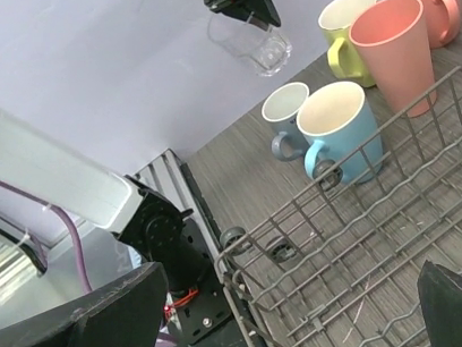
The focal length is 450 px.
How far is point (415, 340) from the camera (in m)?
0.41
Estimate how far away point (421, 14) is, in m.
0.48
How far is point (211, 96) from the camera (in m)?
0.79
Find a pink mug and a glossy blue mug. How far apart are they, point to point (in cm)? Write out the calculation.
Pink mug: pixel (402, 60), depth ≈ 49.7 cm
Glossy blue mug: pixel (352, 123), depth ≈ 46.7 cm
Gap across the image ≈ 9.8 cm
Depth gap = 49.7 − 46.7 = 3.0 cm
Total distance = √(gap across the image² + depth gap²) = √(9.8² + 3.0²) = 10.2 cm
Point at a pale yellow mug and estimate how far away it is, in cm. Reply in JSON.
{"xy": [338, 18], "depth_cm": 59.6}
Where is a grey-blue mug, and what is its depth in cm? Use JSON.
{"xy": [289, 145], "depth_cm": 57.4}
